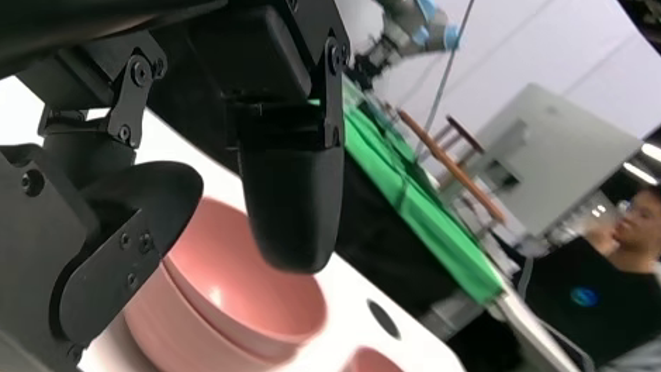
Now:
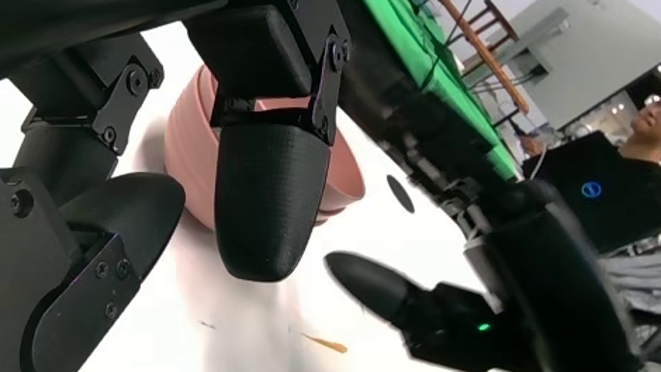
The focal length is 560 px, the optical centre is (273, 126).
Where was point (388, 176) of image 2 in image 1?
[369, 301]
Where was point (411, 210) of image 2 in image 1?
[397, 336]
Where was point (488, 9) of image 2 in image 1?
[451, 125]
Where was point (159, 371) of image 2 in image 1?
out of view
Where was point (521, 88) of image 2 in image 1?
[496, 199]
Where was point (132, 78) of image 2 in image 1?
moved
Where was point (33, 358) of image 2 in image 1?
on the gripper
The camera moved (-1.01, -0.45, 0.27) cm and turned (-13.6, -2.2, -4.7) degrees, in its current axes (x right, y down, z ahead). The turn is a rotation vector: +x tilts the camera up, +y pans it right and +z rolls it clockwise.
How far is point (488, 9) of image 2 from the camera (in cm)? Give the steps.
In image 1: (451, 125)
Lens distortion: small
Without the rotation = (451, 125) rotated by (13.6, 2.2, 4.7) degrees = (485, 5)
Shift in y = 5 - 9 = -4 px, too small to triangulate
Depth ~ 135.5 cm
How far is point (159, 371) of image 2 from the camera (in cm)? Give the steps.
In image 1: out of view, so can't triangulate
Depth ~ 24.1 cm
